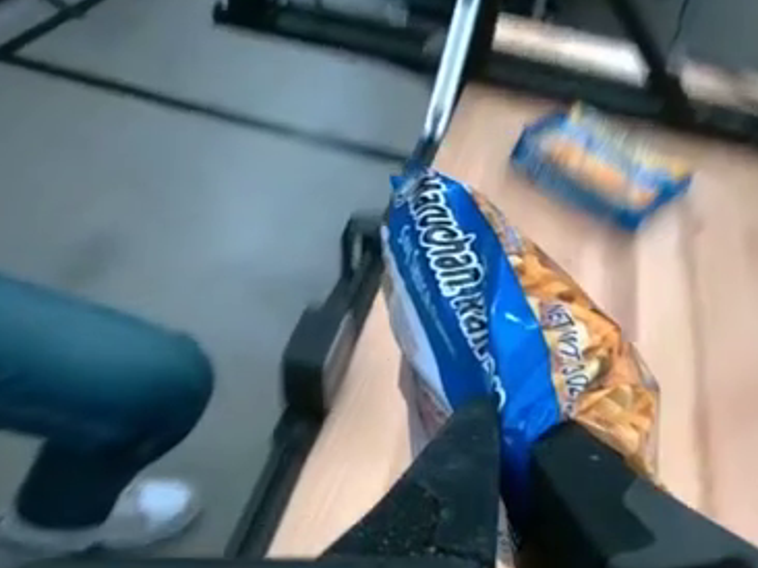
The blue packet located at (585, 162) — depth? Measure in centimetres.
57.0 cm or so.

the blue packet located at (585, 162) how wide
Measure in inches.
I'd put it at 5.3 in.

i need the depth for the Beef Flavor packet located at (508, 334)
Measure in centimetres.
Depth: 10.6 cm.

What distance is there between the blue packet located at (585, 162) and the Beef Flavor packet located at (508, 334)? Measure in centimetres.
Around 49.6 cm.

